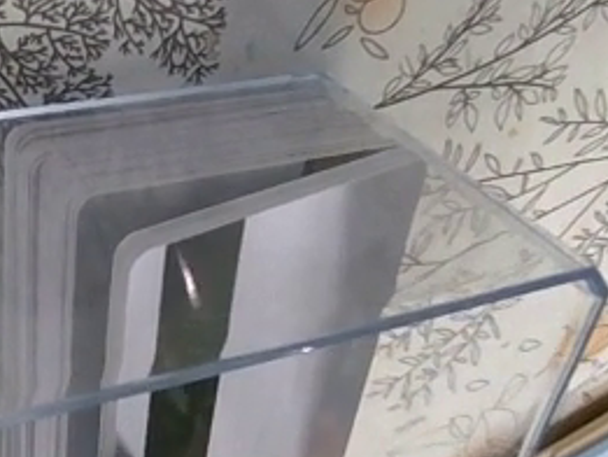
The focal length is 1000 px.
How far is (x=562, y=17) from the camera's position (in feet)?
0.648

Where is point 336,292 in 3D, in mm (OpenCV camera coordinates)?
(4, 10, 153)

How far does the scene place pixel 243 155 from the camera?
0.151m

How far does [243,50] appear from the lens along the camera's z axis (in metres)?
0.163

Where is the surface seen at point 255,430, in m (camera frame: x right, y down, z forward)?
(-0.008, 0.032, 0.158)

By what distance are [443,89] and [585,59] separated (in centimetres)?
3.3

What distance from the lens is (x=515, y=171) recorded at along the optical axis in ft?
0.704

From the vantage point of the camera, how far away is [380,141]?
0.540 feet

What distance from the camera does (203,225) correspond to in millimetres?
143

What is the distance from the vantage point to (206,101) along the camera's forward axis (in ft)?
0.534

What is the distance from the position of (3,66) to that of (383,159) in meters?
0.059

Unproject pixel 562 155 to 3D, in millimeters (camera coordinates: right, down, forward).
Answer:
(51, -14, 220)

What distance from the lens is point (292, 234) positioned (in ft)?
0.487

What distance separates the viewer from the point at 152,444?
0.474ft
